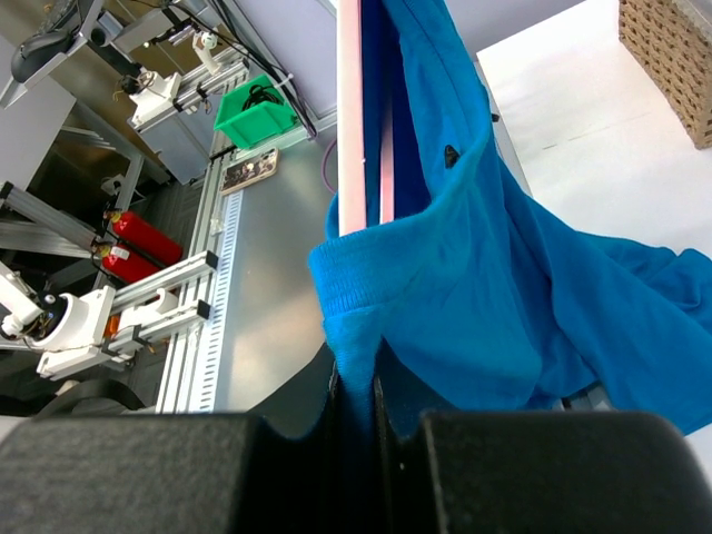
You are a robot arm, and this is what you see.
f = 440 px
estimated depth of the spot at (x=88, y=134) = 9 feet
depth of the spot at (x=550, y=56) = 2 feet
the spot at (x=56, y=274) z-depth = 8 feet
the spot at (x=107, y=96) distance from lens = 9 feet
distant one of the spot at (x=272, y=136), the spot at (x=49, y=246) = the spot at (x=49, y=246)
